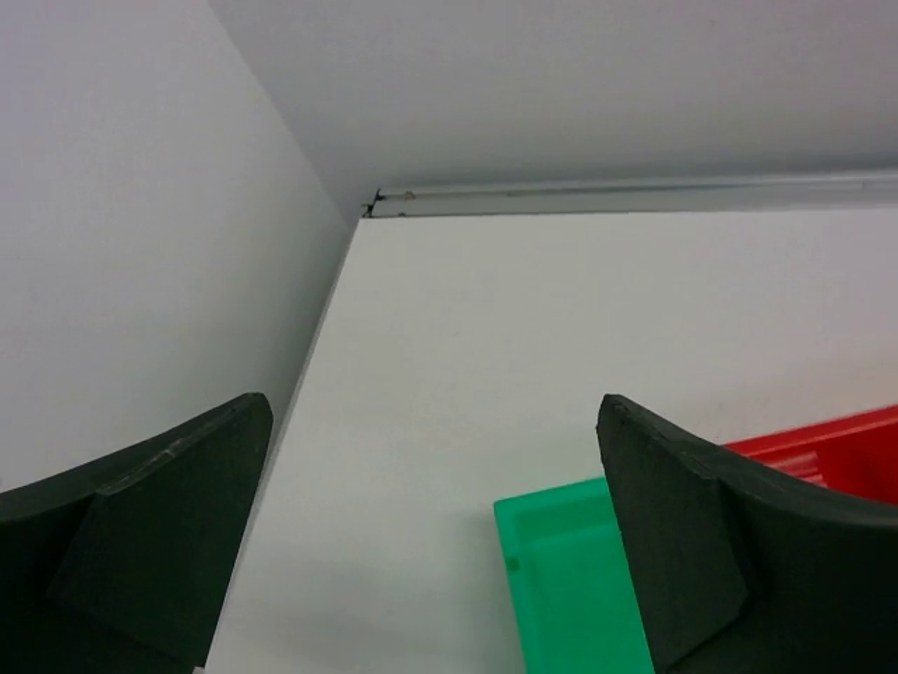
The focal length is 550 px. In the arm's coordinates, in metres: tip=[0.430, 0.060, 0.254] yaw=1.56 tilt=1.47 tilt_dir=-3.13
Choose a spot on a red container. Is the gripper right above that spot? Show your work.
Red container: at (846, 455)
Where the gripper would land: (520, 549)
Offset right in the image ~ 0.183 m
Offset up in the image ~ 0.045 m
Image right, in the arm's axes = (cos(yaw), sin(yaw)) = (cos(1.56), sin(1.56)) = (0.011, 1.000)
Image up, in the arm's axes = (-sin(yaw), cos(yaw)) = (-1.000, 0.011)
Move = offset right * image right + offset up * image up = 0.183 * (0.011, 1.000) + 0.045 * (-1.000, 0.011) = (-0.043, 0.183) m
Goal = tip + move = (0.430, 0.060) + (-0.043, 0.183) = (0.387, 0.243) m
Length of the move = sqrt((-0.043)**2 + 0.183**2) = 0.188 m
Lined up (within 0.02 m)? 0.188 >= 0.02, so no
